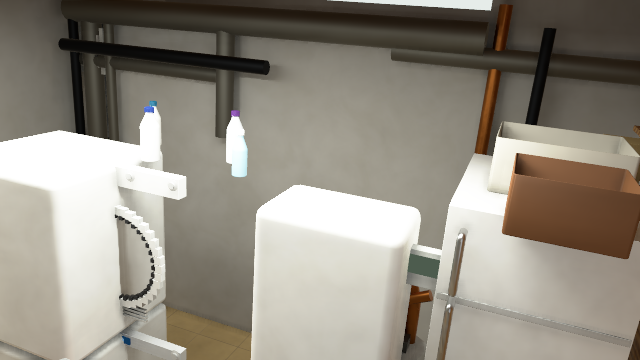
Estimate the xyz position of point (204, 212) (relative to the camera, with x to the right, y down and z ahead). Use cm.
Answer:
(-86.7, 24.4, 380.8)

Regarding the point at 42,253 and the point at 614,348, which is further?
the point at 42,253

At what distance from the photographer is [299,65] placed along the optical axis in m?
3.221

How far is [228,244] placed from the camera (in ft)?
12.471

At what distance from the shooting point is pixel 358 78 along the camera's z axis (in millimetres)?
3099

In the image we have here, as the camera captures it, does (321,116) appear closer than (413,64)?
No

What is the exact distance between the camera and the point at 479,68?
2746mm

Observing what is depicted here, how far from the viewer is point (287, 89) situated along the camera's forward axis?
3295mm

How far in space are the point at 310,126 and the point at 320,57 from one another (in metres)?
0.443

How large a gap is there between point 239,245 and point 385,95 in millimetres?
1572

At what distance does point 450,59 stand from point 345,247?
5.002 feet

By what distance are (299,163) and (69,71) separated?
2003mm

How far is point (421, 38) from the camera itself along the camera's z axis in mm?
2731

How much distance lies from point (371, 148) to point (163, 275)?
1.513 m

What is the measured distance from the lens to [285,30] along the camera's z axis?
9.884ft

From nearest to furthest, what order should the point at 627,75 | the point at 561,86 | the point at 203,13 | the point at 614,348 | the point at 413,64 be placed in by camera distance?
the point at 614,348
the point at 627,75
the point at 561,86
the point at 413,64
the point at 203,13

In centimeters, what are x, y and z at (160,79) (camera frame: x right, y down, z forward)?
(-114.6, -72.2, 364.7)

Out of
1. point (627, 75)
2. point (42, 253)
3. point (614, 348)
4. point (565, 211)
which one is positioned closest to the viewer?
point (565, 211)

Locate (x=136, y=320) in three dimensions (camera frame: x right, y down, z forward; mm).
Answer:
(-931, 713, 2574)

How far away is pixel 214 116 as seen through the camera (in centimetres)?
355.7

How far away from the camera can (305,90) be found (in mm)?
3250

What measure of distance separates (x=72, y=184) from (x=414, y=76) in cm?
191.5

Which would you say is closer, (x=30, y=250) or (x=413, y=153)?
(x=30, y=250)
